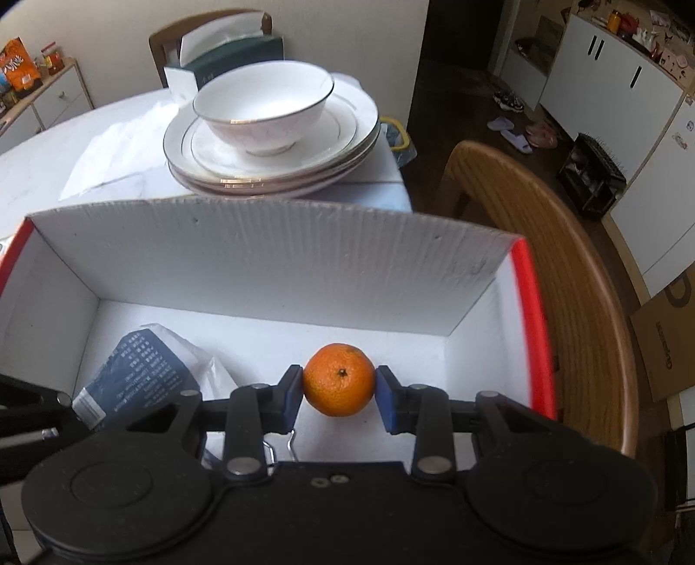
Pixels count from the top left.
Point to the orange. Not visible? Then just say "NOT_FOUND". column 339, row 379
